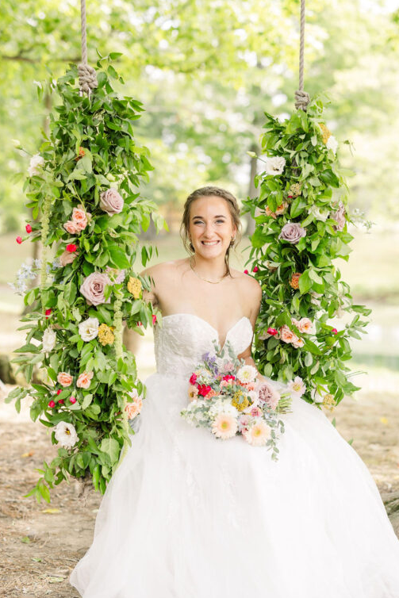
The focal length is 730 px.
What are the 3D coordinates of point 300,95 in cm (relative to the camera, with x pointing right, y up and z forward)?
(47, 94, 334)

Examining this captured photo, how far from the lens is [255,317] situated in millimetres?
3651

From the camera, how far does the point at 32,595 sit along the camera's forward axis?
11.0 feet

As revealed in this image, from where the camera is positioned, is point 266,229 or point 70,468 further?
point 266,229

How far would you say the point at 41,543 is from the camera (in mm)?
4004

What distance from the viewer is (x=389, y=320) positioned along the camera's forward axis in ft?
58.6

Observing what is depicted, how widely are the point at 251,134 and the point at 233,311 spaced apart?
20.3 metres

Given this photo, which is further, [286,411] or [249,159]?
[249,159]

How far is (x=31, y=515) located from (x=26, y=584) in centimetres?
98

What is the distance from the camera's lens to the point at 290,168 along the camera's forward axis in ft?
11.4

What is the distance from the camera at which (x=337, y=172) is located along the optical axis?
3.39 m

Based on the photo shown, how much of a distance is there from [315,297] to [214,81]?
713 inches

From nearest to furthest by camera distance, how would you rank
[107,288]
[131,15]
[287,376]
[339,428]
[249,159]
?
[107,288] → [287,376] → [339,428] → [131,15] → [249,159]

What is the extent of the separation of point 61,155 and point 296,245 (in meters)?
1.19

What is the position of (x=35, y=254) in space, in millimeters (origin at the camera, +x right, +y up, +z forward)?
(-2629, 719, 11674)

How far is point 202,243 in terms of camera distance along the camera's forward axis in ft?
11.4

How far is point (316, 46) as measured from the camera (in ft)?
27.9

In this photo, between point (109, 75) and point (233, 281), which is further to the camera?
point (233, 281)

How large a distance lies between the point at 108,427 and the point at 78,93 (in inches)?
55.1

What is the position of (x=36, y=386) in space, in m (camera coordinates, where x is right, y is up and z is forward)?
(-0.67, -0.36, 3.01)

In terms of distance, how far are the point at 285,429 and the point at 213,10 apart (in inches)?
272

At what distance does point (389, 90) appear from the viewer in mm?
23095

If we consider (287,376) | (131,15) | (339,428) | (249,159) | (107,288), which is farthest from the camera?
(249,159)
